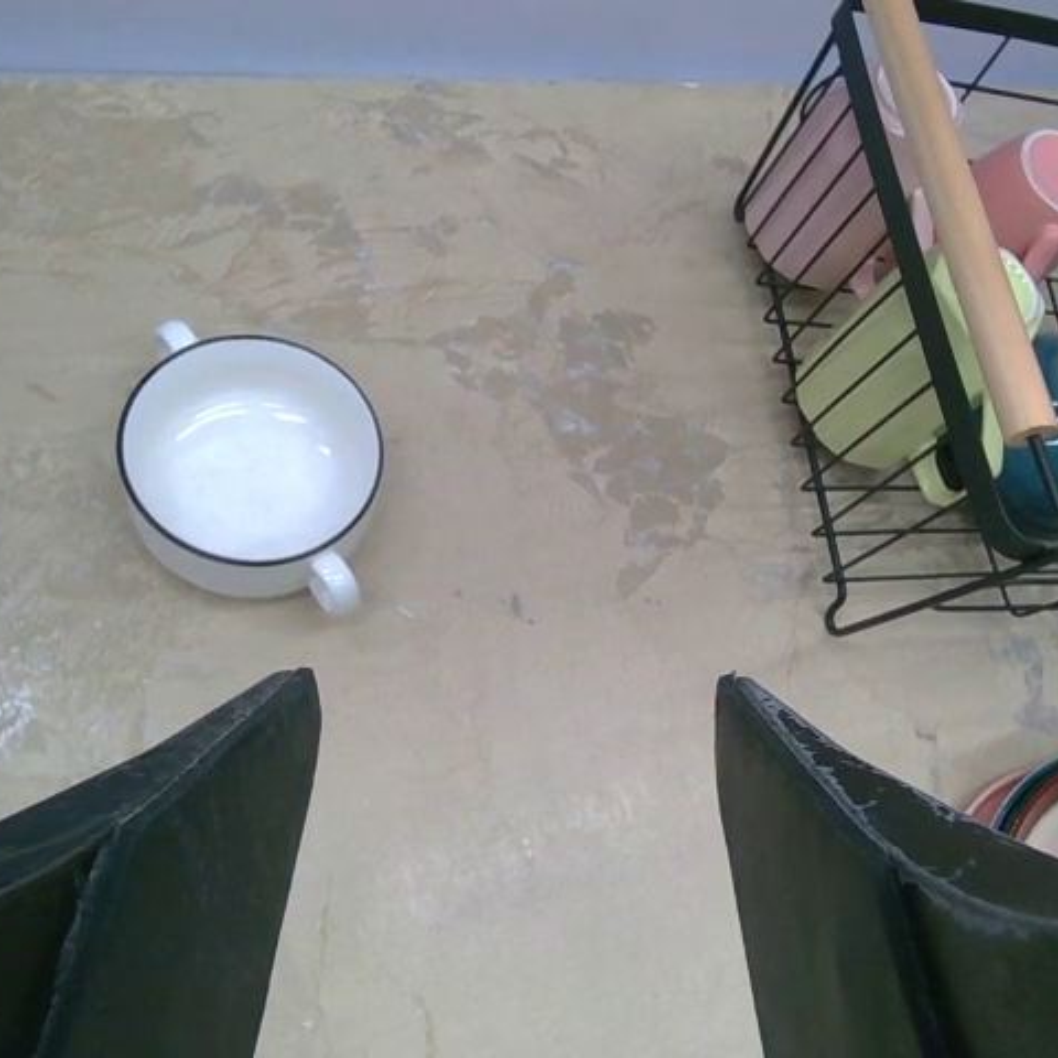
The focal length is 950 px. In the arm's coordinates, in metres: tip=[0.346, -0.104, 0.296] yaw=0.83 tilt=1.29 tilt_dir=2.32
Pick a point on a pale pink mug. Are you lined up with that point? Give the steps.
Pale pink mug: at (812, 210)
Going straight down, the gripper lands at: (353, 873)
Offset right in the image ≈ 0.202 m
Offset up in the image ≈ 0.329 m
Image right, in the arm's axes = (cos(yaw), sin(yaw)) = (cos(0.83), sin(0.83)) = (0.675, 0.738)
Image up, in the arm's axes = (-sin(yaw), cos(yaw)) = (-0.738, 0.675)
Move = offset right × image right + offset up × image up = 0.202 × (0.675, 0.738) + 0.329 × (-0.738, 0.675) = (-0.106, 0.371) m
Target = tip + move = (0.346, -0.104) + (-0.106, 0.371) = (0.240, 0.267) m
Length of the move = √((-0.106)² + 0.371²) = 0.386 m
Lined up (within 0.02 m)? 0.386 ≥ 0.02, so no
